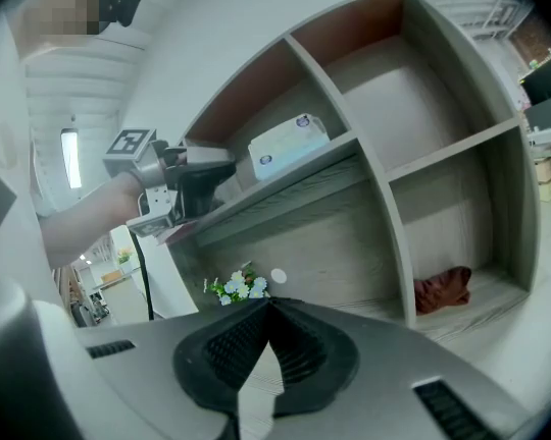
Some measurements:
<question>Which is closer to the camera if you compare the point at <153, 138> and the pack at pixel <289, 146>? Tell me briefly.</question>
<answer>The point at <153, 138> is the nearer one.</answer>
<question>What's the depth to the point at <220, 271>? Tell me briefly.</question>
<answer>Roughly 56.9 centimeters from the viewpoint.</answer>
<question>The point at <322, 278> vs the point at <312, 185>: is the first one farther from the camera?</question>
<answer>yes</answer>
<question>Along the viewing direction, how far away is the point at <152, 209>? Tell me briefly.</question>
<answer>The point at <152, 209> sits about 15.8 centimeters away.</answer>
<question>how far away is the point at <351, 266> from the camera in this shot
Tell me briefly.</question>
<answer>33.4 centimeters, roughly.</answer>
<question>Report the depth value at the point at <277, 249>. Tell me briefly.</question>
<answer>42.1 centimeters or so.</answer>
